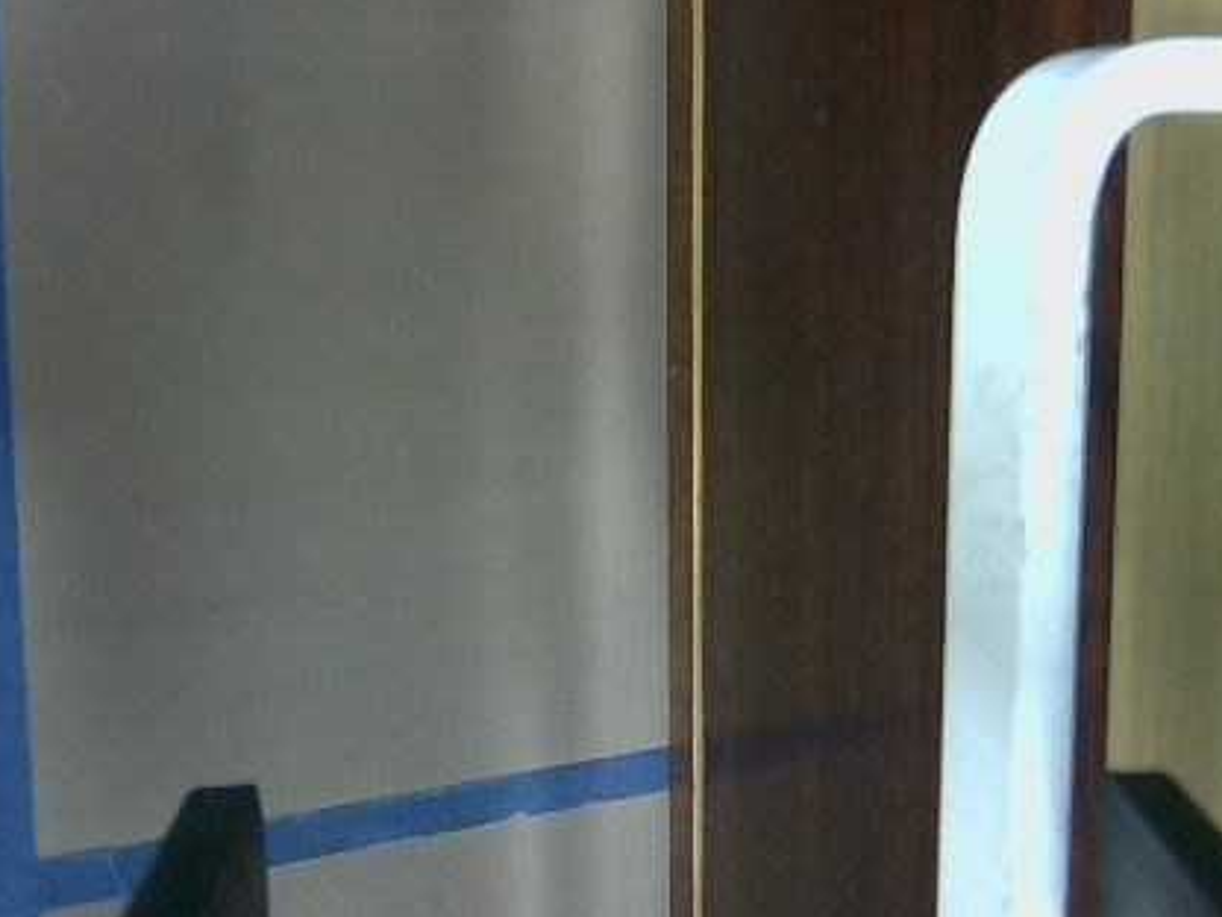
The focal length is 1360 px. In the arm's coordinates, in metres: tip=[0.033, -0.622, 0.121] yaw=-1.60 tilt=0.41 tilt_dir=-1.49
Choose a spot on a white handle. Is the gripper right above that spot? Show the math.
White handle: pixel (1023, 548)
Where the gripper would land: (381, 570)
Error right in the picture ≈ 0.023 m
Error up in the picture ≈ 0.035 m
Picture right, in the arm's axes = (cos(yaw), sin(yaw)) = (cos(-1.60), sin(-1.60)) = (-0.029, -1.000)
Picture up, in the arm's axes = (-sin(yaw), cos(yaw)) = (1.000, -0.029)
Move = error right * picture right + error up * picture up = 0.023 * (-0.029, -1.000) + 0.035 * (1.000, -0.029) = (0.034, -0.024) m
Goal = tip + move = (0.033, -0.622) + (0.034, -0.024) = (0.067, -0.646) m
Length of the move = sqrt(0.034^2 + (-0.024)^2) = 0.042 m
Lined up (within 0.02 m)? 0.042 >= 0.02, so no
